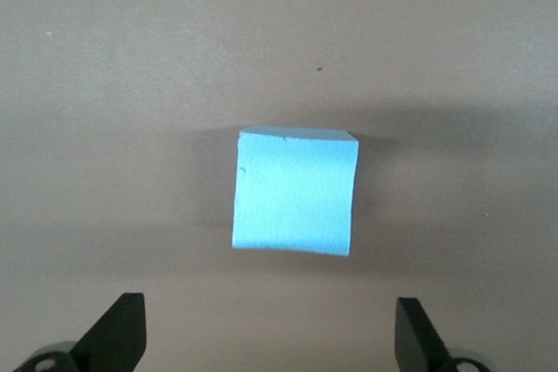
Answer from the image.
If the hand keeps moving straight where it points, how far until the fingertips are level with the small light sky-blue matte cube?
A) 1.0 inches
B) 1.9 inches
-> B
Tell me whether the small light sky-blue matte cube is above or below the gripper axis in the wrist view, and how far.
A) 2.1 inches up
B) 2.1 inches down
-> A
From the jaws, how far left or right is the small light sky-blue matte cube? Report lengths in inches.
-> 0.4 inches to the right.
